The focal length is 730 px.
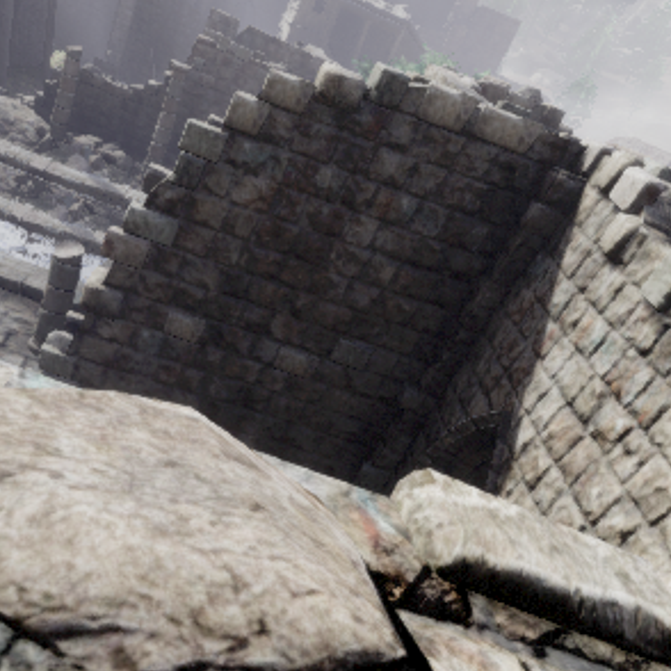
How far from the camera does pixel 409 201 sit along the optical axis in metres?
10.3

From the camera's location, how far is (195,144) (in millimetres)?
9807

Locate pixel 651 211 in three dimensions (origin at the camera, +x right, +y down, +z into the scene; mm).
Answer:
(3071, -1120, 8473)

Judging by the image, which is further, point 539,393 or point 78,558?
point 539,393

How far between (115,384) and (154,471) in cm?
1065

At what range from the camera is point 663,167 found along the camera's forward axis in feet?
31.3

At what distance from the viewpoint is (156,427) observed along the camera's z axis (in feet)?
3.30

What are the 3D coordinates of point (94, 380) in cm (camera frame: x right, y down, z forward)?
(-374, 69, 1098)

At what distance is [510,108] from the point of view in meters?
10.4

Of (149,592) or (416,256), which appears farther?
(416,256)

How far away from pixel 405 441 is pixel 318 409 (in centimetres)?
140

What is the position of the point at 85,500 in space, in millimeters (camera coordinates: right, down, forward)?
(-286, 188, 785)

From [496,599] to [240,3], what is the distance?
71744 millimetres

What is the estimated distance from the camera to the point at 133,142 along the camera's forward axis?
94.4 feet

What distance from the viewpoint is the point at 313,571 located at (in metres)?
0.87

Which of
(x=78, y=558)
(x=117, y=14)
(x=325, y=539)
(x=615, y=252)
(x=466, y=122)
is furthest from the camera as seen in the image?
(x=117, y=14)

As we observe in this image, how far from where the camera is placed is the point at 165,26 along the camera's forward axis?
50.9m

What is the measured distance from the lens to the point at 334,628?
2.73ft

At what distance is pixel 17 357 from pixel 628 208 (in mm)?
10523

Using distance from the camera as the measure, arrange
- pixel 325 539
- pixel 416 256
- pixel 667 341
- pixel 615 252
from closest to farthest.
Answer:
pixel 325 539 < pixel 667 341 < pixel 615 252 < pixel 416 256

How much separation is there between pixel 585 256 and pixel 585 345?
1.25 metres

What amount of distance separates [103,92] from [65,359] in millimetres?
19974

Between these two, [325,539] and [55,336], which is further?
[55,336]
